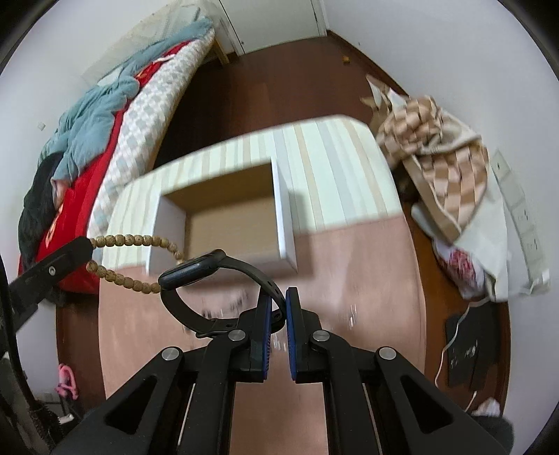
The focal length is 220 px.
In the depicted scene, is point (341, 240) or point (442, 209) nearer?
point (341, 240)

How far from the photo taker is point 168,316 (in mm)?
286

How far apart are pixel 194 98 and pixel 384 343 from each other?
6.288ft

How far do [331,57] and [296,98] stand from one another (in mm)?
675

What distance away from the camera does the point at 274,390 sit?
214mm

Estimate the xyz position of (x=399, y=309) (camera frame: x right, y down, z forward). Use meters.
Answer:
(0.142, 0.083, 0.213)

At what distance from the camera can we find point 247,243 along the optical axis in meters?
0.291

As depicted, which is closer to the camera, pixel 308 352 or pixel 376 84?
pixel 308 352

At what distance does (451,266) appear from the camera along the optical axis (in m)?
0.464

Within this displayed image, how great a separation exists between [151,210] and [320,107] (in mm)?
1009

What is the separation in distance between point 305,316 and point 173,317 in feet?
0.878

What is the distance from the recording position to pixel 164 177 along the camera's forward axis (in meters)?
0.401

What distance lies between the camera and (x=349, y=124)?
0.312 metres

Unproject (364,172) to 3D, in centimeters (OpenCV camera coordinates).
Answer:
(12.3, -9.4, 28.2)

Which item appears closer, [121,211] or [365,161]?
[365,161]

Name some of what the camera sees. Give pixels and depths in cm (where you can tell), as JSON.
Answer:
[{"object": "pink mat", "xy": [349, 280], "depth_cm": 24.2}, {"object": "bracelet", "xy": [139, 241]}, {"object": "checked cloth", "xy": [440, 150], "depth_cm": 47.4}, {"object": "black smartwatch", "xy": [196, 273], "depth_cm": 10.8}, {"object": "box", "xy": [227, 224], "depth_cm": 31.1}]

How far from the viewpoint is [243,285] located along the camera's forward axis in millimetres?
274

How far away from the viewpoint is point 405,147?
0.498 m
